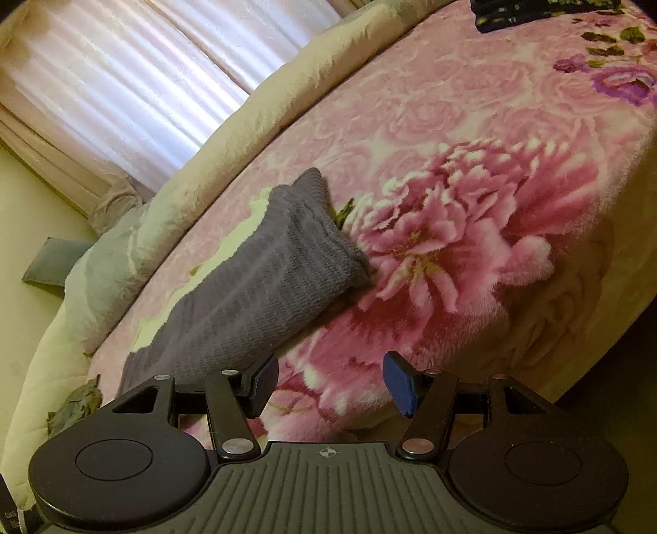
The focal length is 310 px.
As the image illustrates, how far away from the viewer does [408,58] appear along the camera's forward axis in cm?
51.1

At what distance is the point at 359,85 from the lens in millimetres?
589

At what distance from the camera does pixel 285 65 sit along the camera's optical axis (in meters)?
0.99

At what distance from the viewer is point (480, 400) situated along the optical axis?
7.8cm

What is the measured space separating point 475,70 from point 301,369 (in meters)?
0.43

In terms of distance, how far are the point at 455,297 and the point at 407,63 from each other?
1.831ft

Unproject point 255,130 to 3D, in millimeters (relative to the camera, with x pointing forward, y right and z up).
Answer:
(732, -205, 405)

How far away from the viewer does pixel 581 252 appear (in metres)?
0.15

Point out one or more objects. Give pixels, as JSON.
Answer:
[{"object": "dark patterned cloth", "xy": [517, 12]}]

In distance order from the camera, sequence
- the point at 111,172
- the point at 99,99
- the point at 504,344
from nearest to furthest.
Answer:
the point at 504,344
the point at 99,99
the point at 111,172

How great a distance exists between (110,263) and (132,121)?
1.23 metres

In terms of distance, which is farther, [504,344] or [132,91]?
[132,91]

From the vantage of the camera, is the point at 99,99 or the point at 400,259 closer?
the point at 400,259

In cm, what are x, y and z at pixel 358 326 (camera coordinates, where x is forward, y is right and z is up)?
(21.9, 2.0, -3.3)

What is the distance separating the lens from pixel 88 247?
1.39 m

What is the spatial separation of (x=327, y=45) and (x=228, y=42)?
125.1 cm

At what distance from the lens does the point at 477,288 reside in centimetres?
17.3

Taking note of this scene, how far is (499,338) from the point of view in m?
0.17
